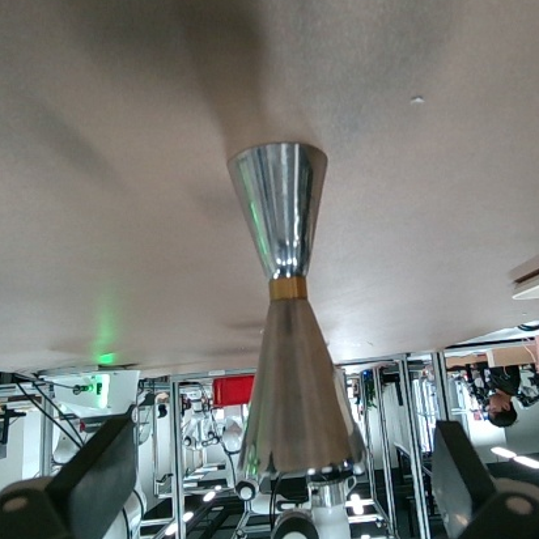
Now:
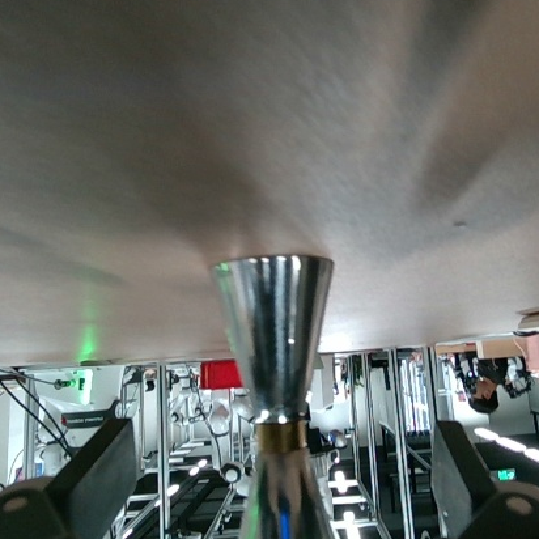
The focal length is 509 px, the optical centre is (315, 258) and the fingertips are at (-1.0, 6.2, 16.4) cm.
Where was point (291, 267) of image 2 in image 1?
[293, 152]
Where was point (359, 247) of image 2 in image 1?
[345, 136]
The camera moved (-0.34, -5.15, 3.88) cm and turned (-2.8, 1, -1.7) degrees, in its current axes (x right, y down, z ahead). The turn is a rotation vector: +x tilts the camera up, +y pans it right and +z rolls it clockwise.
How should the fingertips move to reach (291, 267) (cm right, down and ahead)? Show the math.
In image 1: (293, 152)
Lens distortion: small
With the camera's turn undone = (293, 152) rotated by (2.8, -1, 1.7) degrees = (287, 125)
Parallax in y = 125 - 267 = -142 px
Pixels from centre = 125 - 258 = -133 px
Depth = (focal length * move down - pixels from centre * move ahead) / parallax = (509 * (-5.15) - (-133) * 3.88) / (-142) = (-2621.35 - (-516.04)) / (-142) = -2105.31 / (-142) = 14.8 cm
Right of the camera = (x - centre x) * depth / focal length = (291 - 315) * 14.8 / 509 = -0.7 cm
Down from the camera = (y - centre y) * depth / focal length = (267 - 258) * 14.8 / 509 = 0.3 cm
From the fingertips = (right, down, depth) - fingertips = (-0.7, 0.3, 14.8) - (-1.0, 6.2, 16.4) = (0.3, -5.9, -1.6) cm
Between the fingers? no
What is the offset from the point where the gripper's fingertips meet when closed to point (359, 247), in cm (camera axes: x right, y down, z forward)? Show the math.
In image 1: (345, 136)
Lens distortion: small
With the camera's turn undone = (345, 136) rotated by (2.8, -1, 1.7) degrees = (340, 110)
Parallax in y = 110 - 247 = -137 px
Pixels from centre = 110 - 258 = -148 px
Depth = (focal length * move down - pixels from centre * move ahead) / parallax = (509 * (-5.15) - (-148) * 3.88) / (-137) = (-2621.35 - (-574.24)) / (-137) = -2047.11 / (-137) = 14.9 cm
Right of the camera = (x - centre x) * depth / focal length = (359 - 315) * 14.9 / 509 = 1.3 cm
Down from the camera = (y - centre y) * depth / focal length = (247 - 258) * 14.9 / 509 = -0.3 cm
From the fingertips = (right, down, depth) - fingertips = (1.3, -0.3, 14.9) - (-1.0, 6.2, 16.4) = (2.3, -6.5, -1.5) cm
Between the fingers? no
